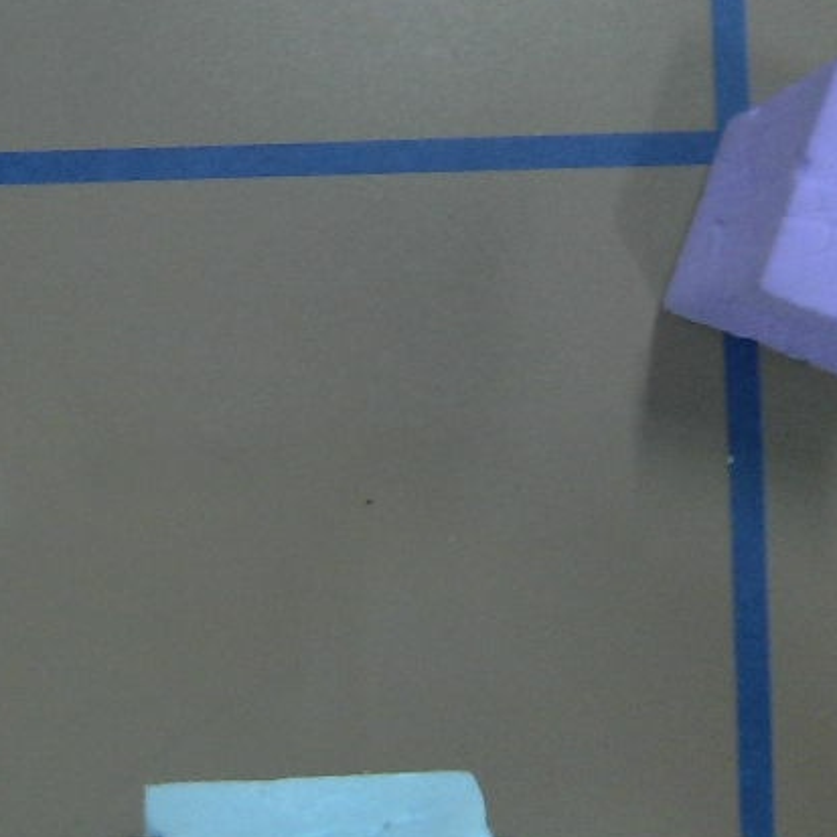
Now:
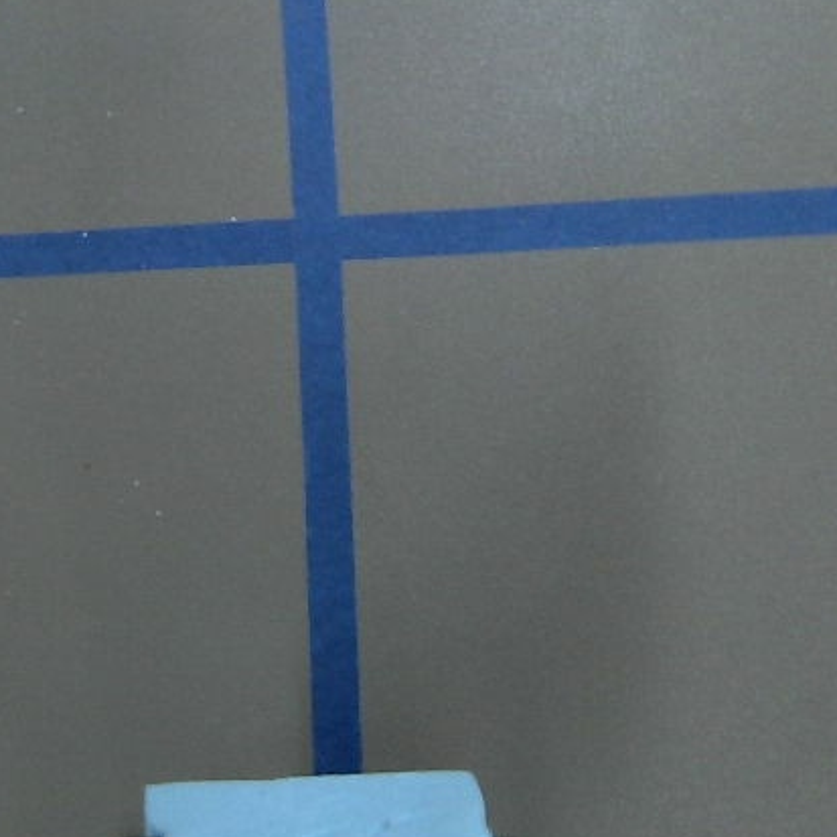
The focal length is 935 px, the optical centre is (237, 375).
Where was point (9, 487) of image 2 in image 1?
out of view
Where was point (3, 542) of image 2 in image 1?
out of view
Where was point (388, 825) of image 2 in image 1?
moved
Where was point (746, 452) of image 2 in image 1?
out of view
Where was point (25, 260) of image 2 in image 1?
out of view
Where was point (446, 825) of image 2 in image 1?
moved
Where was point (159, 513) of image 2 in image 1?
out of view
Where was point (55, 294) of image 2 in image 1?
out of view
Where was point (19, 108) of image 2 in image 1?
out of view
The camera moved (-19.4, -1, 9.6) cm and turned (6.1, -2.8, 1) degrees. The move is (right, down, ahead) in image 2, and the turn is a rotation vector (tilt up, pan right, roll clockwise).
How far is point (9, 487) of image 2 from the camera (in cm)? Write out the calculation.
Match in image 1: out of view, so can't triangulate
Depth ≈ 20.5 cm
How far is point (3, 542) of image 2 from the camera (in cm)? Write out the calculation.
Match in image 1: out of view, so can't triangulate
Depth ≈ 20.4 cm
